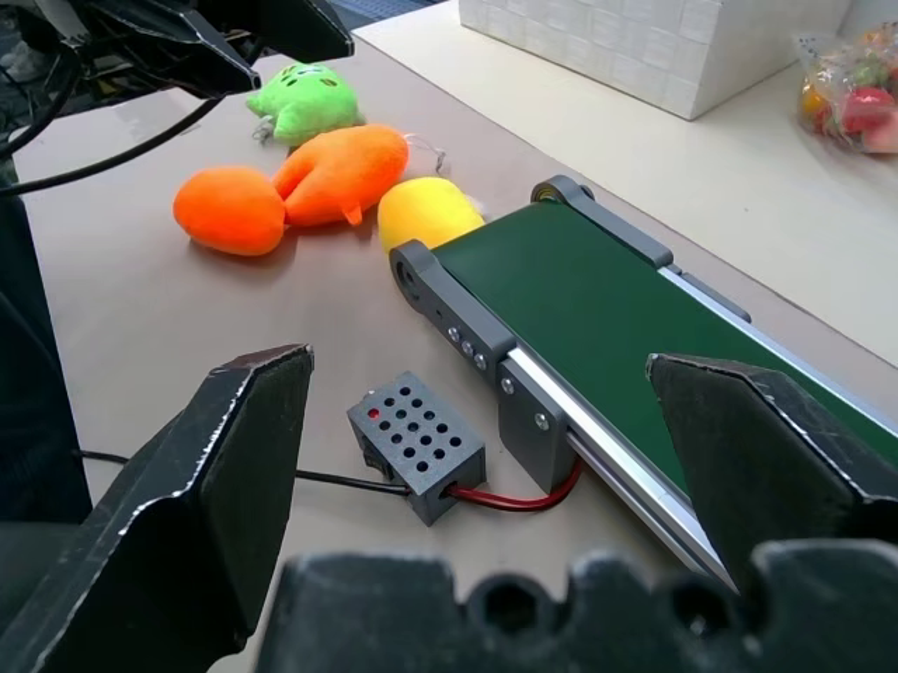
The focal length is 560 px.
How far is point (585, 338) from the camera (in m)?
0.242
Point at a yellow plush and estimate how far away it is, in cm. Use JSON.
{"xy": [427, 211], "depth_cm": 35.5}
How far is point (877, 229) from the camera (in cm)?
37.4
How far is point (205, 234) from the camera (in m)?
0.379
